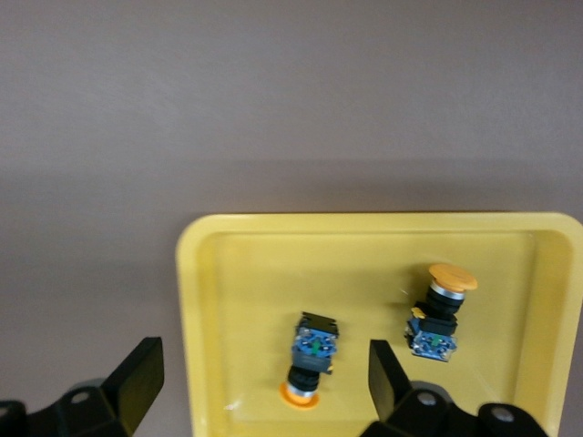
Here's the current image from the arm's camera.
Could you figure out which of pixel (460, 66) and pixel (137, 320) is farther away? pixel (137, 320)
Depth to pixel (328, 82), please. about 28.3 cm
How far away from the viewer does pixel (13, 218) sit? about 31.2 cm
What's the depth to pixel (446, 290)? about 28.9 cm
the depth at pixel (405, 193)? about 30.2 cm
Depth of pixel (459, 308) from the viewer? about 29.4 cm
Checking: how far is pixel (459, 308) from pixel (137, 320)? about 29.1 cm
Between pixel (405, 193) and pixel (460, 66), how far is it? about 10.9 cm
